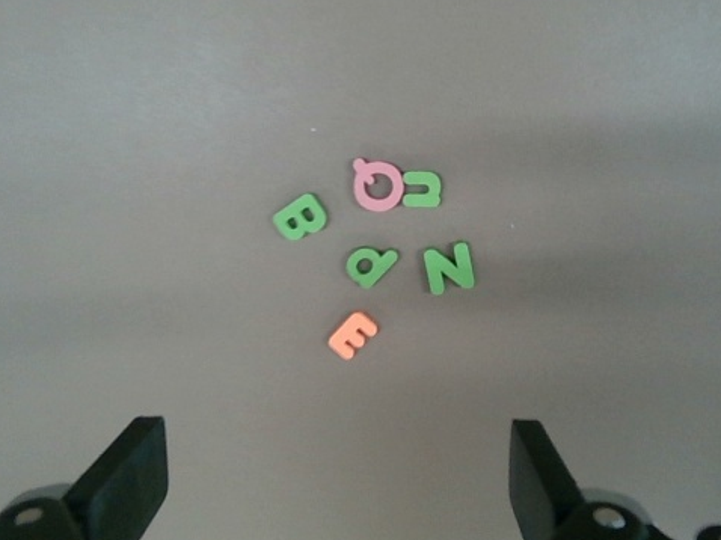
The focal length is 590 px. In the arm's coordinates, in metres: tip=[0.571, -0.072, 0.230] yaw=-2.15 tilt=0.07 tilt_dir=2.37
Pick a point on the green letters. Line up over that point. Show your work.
Green letters: at (385, 260)
Where the gripper would land: (364, 267)
Error right in the image ≈ 0.014 m
Error up in the image ≈ 0.006 m
Image right, in the arm's axes = (cos(yaw), sin(yaw)) = (cos(-2.15), sin(-2.15)) = (-0.547, -0.837)
Image up, in the arm's axes = (-sin(yaw), cos(yaw)) = (0.837, -0.547)
Move = error right × image right + error up × image up = 0.014 × (-0.547, -0.837) + 0.006 × (0.837, -0.547) = (-0.003, -0.015) m
New position = tip + move = (0.571, -0.072) + (-0.003, -0.015) = (0.568, -0.087) m
Length of the move = √((-0.003)² + (-0.015)²) = 0.015 m
Lined up before moving (within 0.02 m)? 0.015 < 0.02, so yes
